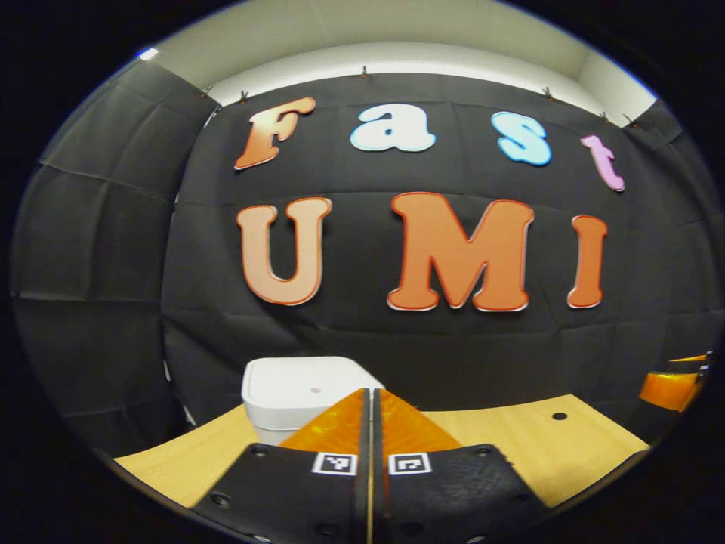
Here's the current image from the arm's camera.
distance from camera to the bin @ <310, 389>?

0.330 m.

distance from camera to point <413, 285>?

0.583 m.

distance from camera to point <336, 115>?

0.666 m.

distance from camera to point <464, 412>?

0.593 m.

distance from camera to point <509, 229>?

0.536 m.

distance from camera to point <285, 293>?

0.647 m.

